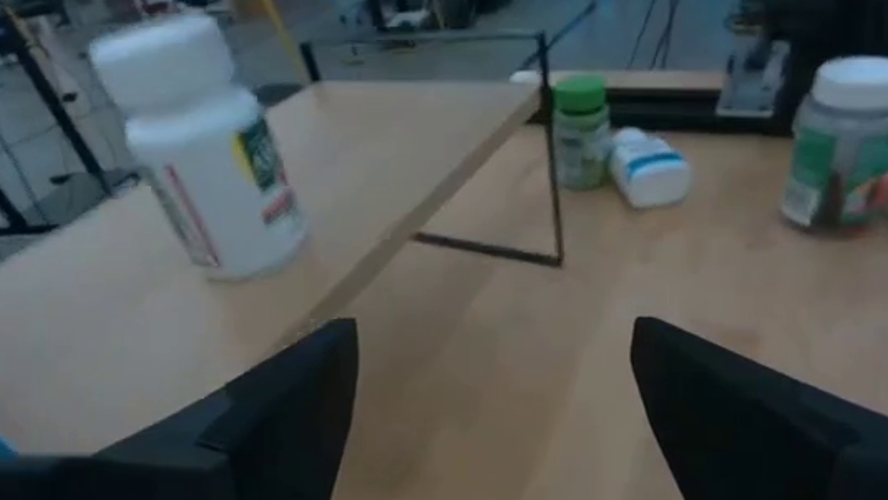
Q: If this shot were displayed mirrored, like a selfie preview, is the white bottle at (198, 132) on the left or right of the cap at (862, 82)?
A: right
Q: If a function returns true when its first argument is farther from the camera, does `check(the white bottle at (198, 132), the cap at (862, 82))` return true?
A: no
Q: If this photo were printed on thin paper and viewed from the front, which side would the cap at (862, 82) be on, left or right?
A: right
Q: Dragging both straight at the camera, does the white bottle at (198, 132) reach it after the cap at (862, 82)?
A: no
